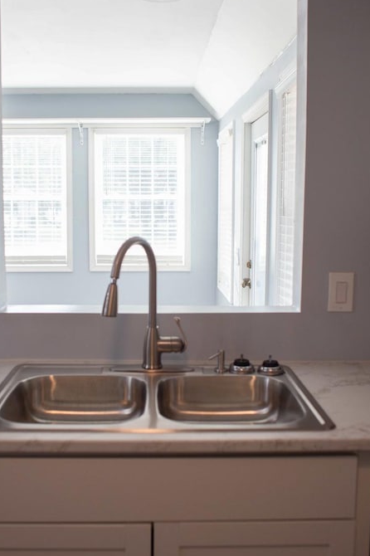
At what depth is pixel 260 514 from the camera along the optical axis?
52.4 inches

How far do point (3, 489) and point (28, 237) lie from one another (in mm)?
4544

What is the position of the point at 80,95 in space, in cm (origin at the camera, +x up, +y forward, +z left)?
(167, 544, 96)

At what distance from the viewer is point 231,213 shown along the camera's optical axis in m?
4.70

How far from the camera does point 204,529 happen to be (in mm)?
1324

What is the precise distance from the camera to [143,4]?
3.03m

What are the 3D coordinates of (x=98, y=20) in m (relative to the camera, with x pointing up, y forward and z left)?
(1.43, 3.31, 0.48)

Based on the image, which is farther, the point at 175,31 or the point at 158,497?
the point at 175,31

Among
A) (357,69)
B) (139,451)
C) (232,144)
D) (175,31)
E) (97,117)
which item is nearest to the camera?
(139,451)

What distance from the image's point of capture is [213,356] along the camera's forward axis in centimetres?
178

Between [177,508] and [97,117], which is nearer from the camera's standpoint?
[177,508]

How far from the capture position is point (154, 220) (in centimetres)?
566

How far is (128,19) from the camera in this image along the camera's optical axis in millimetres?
3283

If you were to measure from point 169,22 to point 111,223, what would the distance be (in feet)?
8.38

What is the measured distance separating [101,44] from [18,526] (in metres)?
3.29

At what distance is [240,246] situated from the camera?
4.34 metres

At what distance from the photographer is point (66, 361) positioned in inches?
73.4

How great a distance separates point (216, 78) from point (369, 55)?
262 cm

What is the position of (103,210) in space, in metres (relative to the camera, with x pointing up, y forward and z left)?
(0.64, 5.61, 0.77)

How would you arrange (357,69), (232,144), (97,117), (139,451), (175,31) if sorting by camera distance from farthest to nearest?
(97,117) > (232,144) > (175,31) > (357,69) > (139,451)

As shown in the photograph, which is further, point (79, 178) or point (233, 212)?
point (79, 178)

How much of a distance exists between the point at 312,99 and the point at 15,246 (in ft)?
14.2

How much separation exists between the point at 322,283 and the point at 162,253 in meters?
3.84
